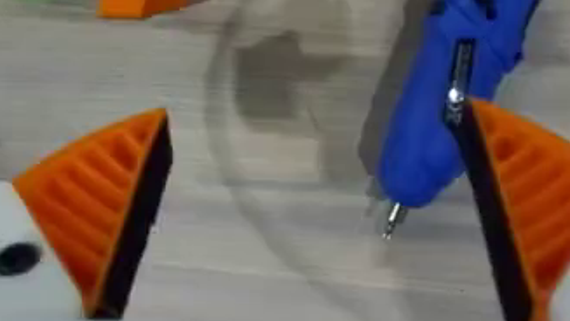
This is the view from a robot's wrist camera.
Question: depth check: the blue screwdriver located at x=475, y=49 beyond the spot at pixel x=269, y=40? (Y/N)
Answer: N

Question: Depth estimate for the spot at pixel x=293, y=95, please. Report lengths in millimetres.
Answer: Around 373 millimetres.

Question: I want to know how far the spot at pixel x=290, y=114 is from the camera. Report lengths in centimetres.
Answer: Maybe 37.7 centimetres.

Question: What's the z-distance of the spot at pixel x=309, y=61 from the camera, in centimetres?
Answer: The spot at pixel x=309, y=61 sits about 36.7 centimetres away.

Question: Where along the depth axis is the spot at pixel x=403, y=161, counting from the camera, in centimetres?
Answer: The spot at pixel x=403, y=161 sits about 33.9 centimetres away.

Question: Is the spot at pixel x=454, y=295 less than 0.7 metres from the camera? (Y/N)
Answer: Y

